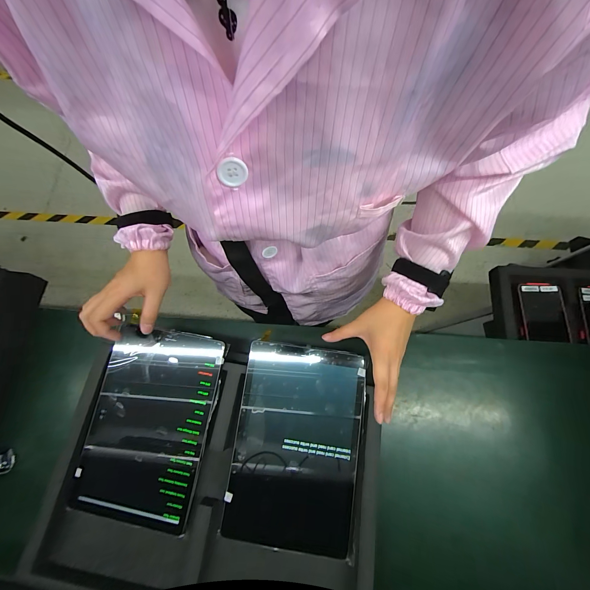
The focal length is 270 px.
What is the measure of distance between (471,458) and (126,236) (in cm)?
61.4

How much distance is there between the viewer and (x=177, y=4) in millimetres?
112

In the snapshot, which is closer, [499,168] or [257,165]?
[257,165]

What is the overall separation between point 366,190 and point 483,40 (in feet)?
0.29

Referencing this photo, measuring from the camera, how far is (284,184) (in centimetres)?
18.1

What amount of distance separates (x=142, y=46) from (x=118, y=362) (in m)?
0.39

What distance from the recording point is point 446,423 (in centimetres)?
43.4

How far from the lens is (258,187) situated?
0.18 metres

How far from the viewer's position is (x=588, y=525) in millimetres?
403

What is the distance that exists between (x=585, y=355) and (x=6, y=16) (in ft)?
2.56

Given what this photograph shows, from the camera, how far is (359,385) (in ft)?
1.25

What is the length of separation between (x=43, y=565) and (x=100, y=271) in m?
1.23

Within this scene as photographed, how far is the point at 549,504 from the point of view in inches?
16.39

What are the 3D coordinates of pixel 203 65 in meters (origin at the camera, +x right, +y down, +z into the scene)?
(-0.047, -0.117, 0.138)

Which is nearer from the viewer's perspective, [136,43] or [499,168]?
[136,43]

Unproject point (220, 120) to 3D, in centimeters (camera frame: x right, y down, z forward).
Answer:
(-4.3, -10.1, 15.7)

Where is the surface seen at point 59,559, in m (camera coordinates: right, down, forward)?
(-0.299, 0.337, 0.344)

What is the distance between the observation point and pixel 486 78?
5.21 inches

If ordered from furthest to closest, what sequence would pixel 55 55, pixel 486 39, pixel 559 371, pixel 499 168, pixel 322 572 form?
pixel 559 371 → pixel 322 572 → pixel 499 168 → pixel 55 55 → pixel 486 39

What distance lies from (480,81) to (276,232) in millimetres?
145

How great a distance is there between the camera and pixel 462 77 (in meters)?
0.14

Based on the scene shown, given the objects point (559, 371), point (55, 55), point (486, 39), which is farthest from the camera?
point (559, 371)
